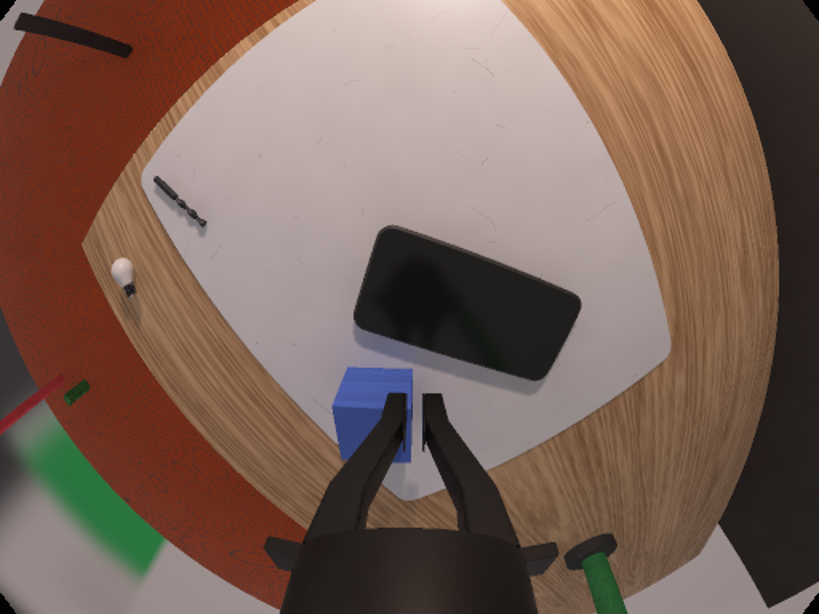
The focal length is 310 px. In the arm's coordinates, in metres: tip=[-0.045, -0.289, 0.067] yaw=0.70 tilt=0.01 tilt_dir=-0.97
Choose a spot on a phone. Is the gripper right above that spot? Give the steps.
Phone: pixel (463, 304)
Going straight down, the gripper lands at: (415, 359)
Offset right in the image ~ 0.030 m
Offset up in the image ~ 0.044 m
Image right, in the arm's axes = (cos(yaw), sin(yaw)) = (cos(0.70), sin(0.70)) = (0.765, 0.644)
Image up, in the arm's axes = (-sin(yaw), cos(yaw)) = (-0.644, 0.765)
Move = offset right * image right + offset up * image up = 0.030 * (0.765, 0.644) + 0.044 * (-0.644, 0.765) = (-0.005, 0.053) m
New position = tip + move = (-0.045, -0.289) + (-0.005, 0.053) = (-0.050, -0.236) m
Length of the move = sqrt((-0.005)**2 + 0.053**2) = 0.053 m
Lined up (within 0.02 m)? 0.053 >= 0.02, so no
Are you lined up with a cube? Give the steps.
Cube: pixel (367, 406)
Going straight down, the gripper lands at: (415, 359)
Offset right in the image ~ -0.028 m
Offset up in the image ~ -0.007 m
Image right, in the arm's axes = (cos(yaw), sin(yaw)) = (cos(0.70), sin(0.70)) = (0.765, 0.644)
Image up, in the arm's axes = (-sin(yaw), cos(yaw)) = (-0.644, 0.765)
Move = offset right * image right + offset up * image up = -0.028 * (0.765, 0.644) + (-0.007) * (-0.644, 0.765) = (-0.017, -0.023) m
New position = tip + move = (-0.045, -0.289) + (-0.017, -0.023) = (-0.062, -0.312) m
Length of the move = sqrt((-0.017)**2 + (-0.023)**2) = 0.029 m
Lined up (within 0.02 m)? 0.029 >= 0.02, so no
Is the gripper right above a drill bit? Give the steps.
Drill bit: pixel (178, 200)
Going straight down, the gripper lands at: (415, 359)
Offset right in the image ~ -0.179 m
Offset up in the image ~ 0.123 m
Image right, in the arm's axes = (cos(yaw), sin(yaw)) = (cos(0.70), sin(0.70)) = (0.765, 0.644)
Image up, in the arm's axes = (-sin(yaw), cos(yaw)) = (-0.644, 0.765)
Move = offset right * image right + offset up * image up = -0.179 * (0.765, 0.644) + 0.123 * (-0.644, 0.765) = (-0.216, -0.021) m
New position = tip + move = (-0.045, -0.289) + (-0.216, -0.021) = (-0.261, -0.310) m
Length of the move = sqrt((-0.216)**2 + (-0.021)**2) = 0.217 m
Lined up (within 0.02 m)? 0.217 >= 0.02, so no
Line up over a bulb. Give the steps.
Bulb: pixel (123, 275)
Going straight down, the gripper lands at: (415, 359)
Offset right in the image ~ -0.252 m
Offset up in the image ~ 0.070 m
Image right, in the arm's axes = (cos(yaw), sin(yaw)) = (cos(0.70), sin(0.70)) = (0.765, 0.644)
Image up, in the arm's axes = (-sin(yaw), cos(yaw)) = (-0.644, 0.765)
Move = offset right * image right + offset up * image up = -0.252 * (0.765, 0.644) + 0.070 * (-0.644, 0.765) = (-0.238, -0.109) m
New position = tip + move = (-0.045, -0.289) + (-0.238, -0.109) = (-0.283, -0.398) m
Length of the move = sqrt((-0.238)**2 + (-0.109)**2) = 0.262 m
Lined up to begin with (within 0.02 m)? 0.262 >= 0.02, so no
